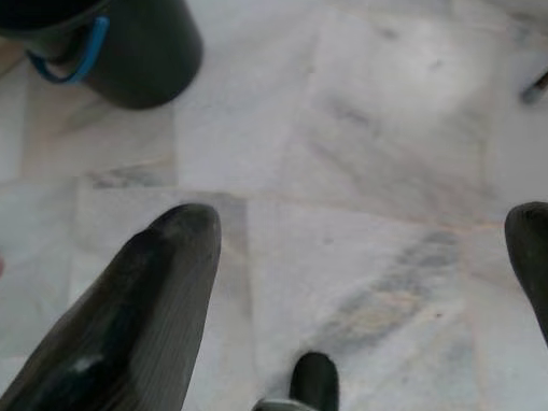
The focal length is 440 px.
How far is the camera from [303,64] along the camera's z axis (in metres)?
0.79

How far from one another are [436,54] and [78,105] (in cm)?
70.1

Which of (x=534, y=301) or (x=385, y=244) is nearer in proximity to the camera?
(x=534, y=301)

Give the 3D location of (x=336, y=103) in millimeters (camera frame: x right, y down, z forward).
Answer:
(109, -177, 754)

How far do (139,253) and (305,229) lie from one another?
25.22 inches

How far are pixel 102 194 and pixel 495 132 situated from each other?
0.70 meters

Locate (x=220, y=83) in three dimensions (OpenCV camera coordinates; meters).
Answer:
(-0.102, -0.231, 0.828)

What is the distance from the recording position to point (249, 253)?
0.72 metres

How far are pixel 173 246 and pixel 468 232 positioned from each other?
65.7 cm

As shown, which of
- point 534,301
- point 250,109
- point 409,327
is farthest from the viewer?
point 250,109

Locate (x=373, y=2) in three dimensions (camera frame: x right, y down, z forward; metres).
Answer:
(0.187, -0.382, 0.799)

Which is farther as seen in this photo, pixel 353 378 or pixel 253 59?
pixel 253 59

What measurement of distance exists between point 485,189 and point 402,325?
246 mm

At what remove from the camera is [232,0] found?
0.86m

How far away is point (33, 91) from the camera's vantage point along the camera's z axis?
0.92 m

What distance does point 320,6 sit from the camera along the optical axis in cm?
81.6

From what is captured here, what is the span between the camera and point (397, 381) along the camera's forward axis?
0.62 metres

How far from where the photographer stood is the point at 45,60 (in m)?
0.66

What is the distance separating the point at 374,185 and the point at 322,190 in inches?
3.32

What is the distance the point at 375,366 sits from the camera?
634mm

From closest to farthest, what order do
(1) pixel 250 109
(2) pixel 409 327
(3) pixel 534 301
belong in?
(3) pixel 534 301, (2) pixel 409 327, (1) pixel 250 109

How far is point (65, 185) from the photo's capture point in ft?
2.81

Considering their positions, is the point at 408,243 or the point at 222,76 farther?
the point at 222,76
